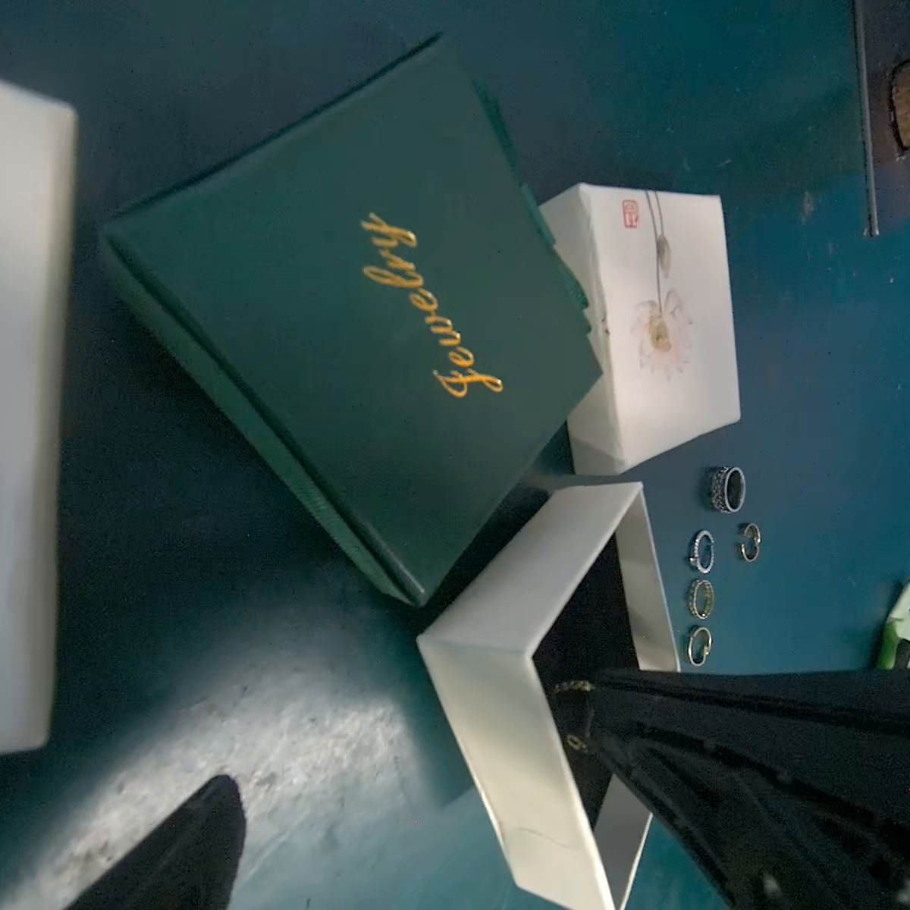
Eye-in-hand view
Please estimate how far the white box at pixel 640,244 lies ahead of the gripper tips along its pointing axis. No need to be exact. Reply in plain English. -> Looking down the gripper's axis, the fingertips are behind the white box at pixel 640,244 by 123mm.
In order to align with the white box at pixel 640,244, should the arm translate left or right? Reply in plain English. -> Relative to the end effector, the white box at pixel 640,244 falls on the right.
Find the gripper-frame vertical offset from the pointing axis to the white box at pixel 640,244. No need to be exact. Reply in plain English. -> According to the wrist camera, the white box at pixel 640,244 sits relative to the claw's center line at 77mm up.
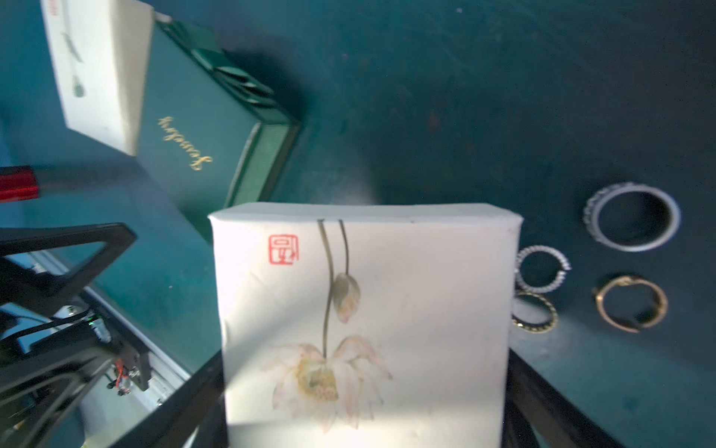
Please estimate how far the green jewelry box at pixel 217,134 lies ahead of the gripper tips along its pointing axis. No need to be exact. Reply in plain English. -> Looking down the gripper's axis, the fingertips are behind the green jewelry box by 68mm.
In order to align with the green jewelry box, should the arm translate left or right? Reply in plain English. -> Relative to the end effector, the green jewelry box falls on the left.
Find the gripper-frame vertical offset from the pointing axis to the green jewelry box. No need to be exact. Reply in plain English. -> According to the wrist camera, the green jewelry box sits relative to the claw's center line at 66mm up.
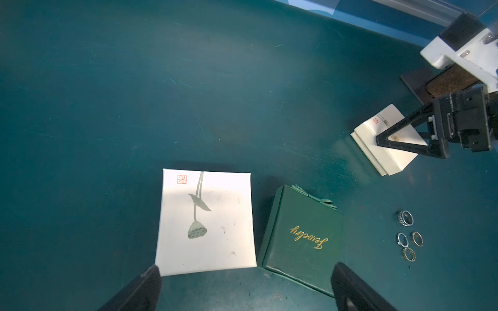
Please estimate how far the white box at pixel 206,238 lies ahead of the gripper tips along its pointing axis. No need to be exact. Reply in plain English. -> Looking down the gripper's axis, the fingertips are behind the white box at pixel 206,238 by 47mm.
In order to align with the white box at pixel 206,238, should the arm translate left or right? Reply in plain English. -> Relative to the end effector, the white box at pixel 206,238 falls on the left.
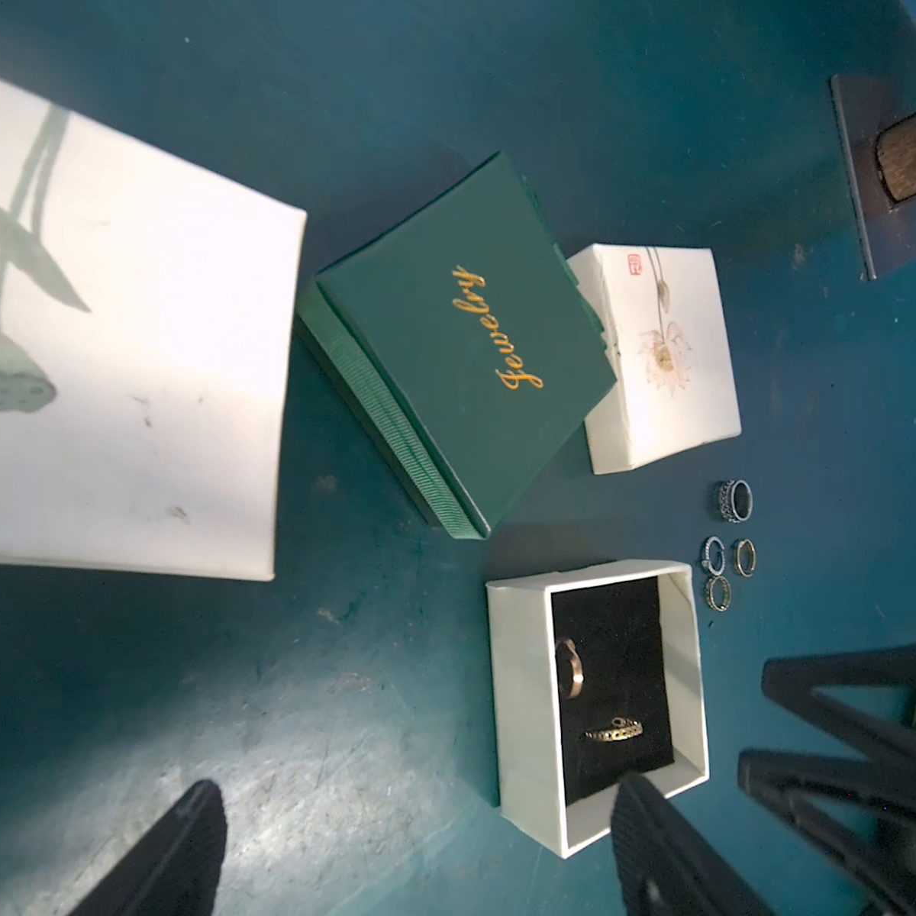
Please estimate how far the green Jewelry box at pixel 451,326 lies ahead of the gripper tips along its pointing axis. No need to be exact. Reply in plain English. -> Looking down the gripper's axis, the fingertips are behind the green Jewelry box at pixel 451,326 by 92mm.
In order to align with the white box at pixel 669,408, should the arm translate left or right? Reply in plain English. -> Relative to the end effector, the white box at pixel 669,408 falls on the right.
